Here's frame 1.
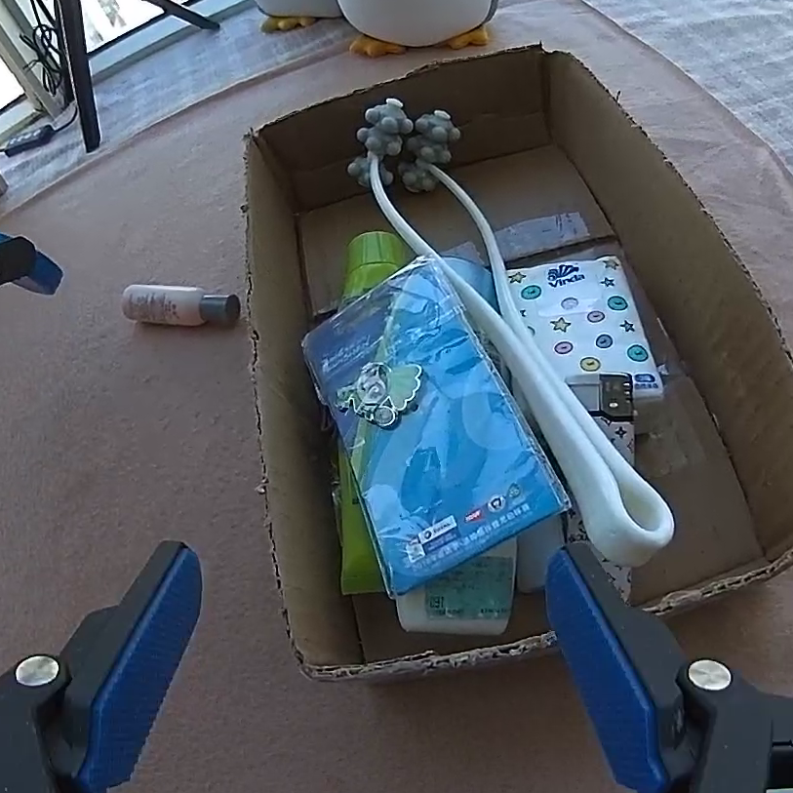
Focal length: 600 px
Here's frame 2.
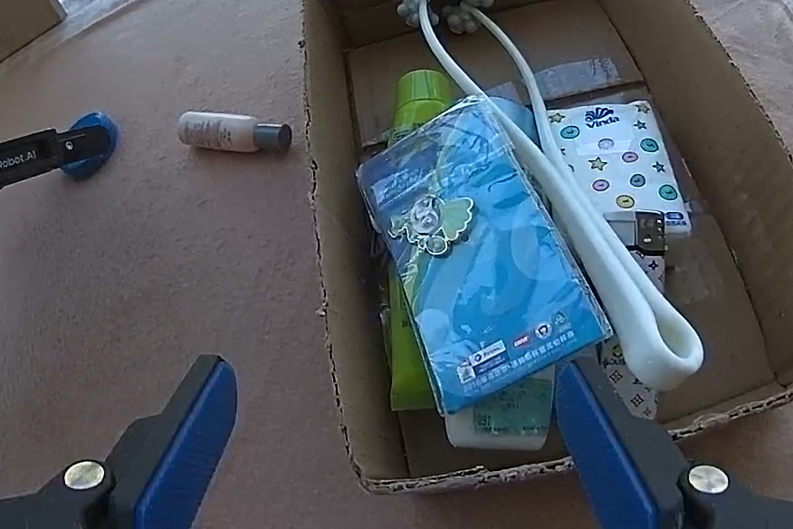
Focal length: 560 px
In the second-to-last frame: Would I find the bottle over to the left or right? Left
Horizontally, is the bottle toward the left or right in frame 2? Left
